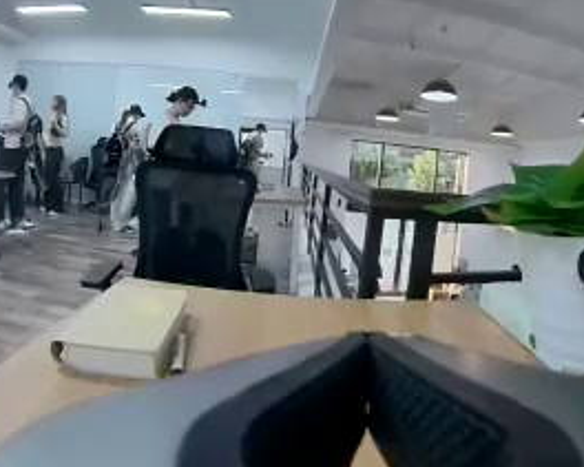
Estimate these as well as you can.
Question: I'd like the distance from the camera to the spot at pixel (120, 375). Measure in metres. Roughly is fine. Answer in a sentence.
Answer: The distance between the lens and the spot at pixel (120, 375) is 0.45 metres.

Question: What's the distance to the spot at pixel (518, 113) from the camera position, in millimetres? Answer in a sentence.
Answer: In camera coordinates, the spot at pixel (518, 113) has a depth of 6045 millimetres.

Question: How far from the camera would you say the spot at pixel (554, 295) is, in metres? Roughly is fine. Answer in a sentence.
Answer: The z-distance from the camera to the spot at pixel (554, 295) is 0.17 metres.

